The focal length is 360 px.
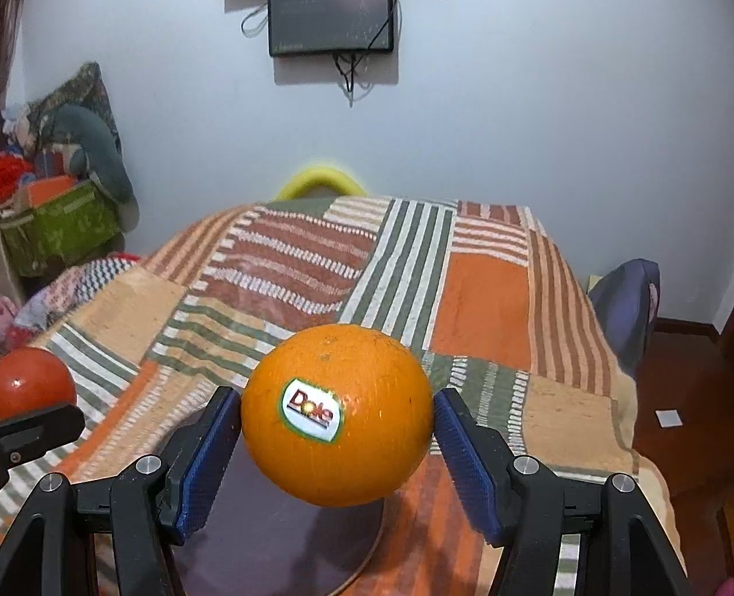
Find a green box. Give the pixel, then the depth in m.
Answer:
(56, 231), 0.956 m

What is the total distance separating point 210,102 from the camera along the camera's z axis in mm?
1063

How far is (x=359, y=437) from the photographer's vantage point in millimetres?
92

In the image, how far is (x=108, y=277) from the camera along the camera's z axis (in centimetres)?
69.4

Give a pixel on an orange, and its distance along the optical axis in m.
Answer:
(339, 415), 0.093 m

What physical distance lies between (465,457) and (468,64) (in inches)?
46.47

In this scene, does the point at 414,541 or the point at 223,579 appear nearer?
the point at 223,579

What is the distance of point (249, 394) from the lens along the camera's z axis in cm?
10.5

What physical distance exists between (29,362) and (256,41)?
4.086 ft

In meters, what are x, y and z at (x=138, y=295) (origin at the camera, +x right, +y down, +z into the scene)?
(-0.284, -0.004, 0.381)

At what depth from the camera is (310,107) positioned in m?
1.06

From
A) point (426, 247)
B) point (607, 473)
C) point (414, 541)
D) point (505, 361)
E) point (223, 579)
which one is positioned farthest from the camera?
point (426, 247)

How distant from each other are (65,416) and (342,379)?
0.11 metres

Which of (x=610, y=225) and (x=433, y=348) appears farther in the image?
(x=610, y=225)

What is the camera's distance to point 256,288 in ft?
1.34

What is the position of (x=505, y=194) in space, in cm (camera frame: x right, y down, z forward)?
(48.5, -35.9, 114.1)

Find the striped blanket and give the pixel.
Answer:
[403,282]

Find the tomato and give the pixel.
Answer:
(30, 383)

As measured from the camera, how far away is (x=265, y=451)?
9.5 cm

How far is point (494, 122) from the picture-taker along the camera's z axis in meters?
1.01

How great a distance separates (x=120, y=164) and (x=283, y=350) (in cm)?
152.9
